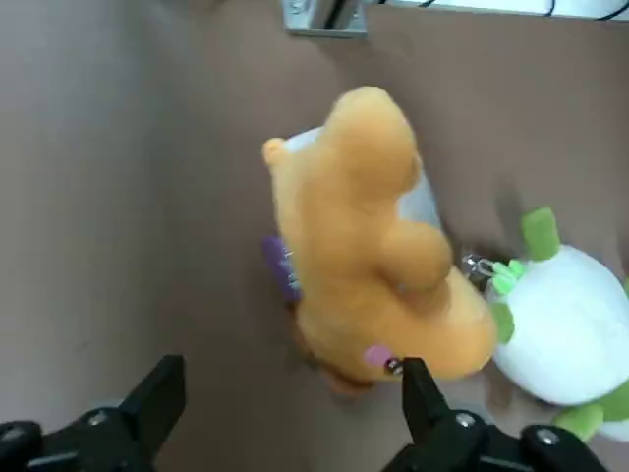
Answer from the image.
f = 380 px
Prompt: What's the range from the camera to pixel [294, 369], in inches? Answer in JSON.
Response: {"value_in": 12.7}

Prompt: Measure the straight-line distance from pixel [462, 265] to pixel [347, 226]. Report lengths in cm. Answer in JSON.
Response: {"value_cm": 22.4}

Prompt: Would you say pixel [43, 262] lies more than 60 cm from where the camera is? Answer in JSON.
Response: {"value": false}

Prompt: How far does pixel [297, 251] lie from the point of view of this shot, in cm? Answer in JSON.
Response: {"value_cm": 21.9}

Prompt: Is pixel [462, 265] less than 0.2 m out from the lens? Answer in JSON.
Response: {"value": false}

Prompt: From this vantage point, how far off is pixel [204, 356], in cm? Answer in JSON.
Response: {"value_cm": 30.5}

